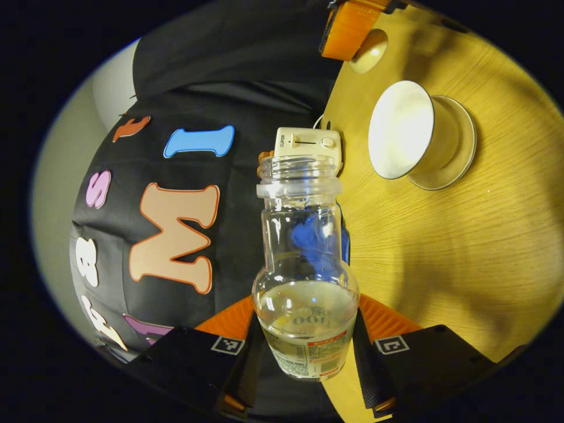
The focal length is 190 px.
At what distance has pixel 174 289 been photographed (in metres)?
0.438

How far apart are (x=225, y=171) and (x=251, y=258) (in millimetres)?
303

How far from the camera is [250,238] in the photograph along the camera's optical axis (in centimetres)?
51.2

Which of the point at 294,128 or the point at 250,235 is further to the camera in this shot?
the point at 250,235

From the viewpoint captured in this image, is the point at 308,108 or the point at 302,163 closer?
the point at 302,163

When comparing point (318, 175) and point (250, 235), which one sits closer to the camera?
point (318, 175)

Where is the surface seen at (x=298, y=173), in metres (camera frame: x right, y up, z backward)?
(0.007, 0.020, -0.085)

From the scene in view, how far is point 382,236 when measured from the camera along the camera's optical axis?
22.2 cm

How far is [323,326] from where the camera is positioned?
0.258 feet

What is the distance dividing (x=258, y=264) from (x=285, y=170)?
456 millimetres

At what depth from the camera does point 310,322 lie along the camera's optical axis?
0.261 feet

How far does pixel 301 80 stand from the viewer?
1.833 feet

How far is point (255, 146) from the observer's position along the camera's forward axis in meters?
0.582

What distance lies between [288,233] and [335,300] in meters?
0.047

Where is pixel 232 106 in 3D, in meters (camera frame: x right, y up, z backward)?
(-0.204, 0.454, -0.601)

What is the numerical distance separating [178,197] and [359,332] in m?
0.567

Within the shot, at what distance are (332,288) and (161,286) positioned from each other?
559 mm

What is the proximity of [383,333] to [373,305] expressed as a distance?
33 mm

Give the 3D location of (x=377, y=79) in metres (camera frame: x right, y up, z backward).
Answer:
(0.151, 0.264, -0.215)

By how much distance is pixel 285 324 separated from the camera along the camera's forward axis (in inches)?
3.24

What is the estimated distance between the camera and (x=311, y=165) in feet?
0.277

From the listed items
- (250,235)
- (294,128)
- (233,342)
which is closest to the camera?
(233,342)

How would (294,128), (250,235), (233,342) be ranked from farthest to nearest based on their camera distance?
(250,235) → (294,128) → (233,342)
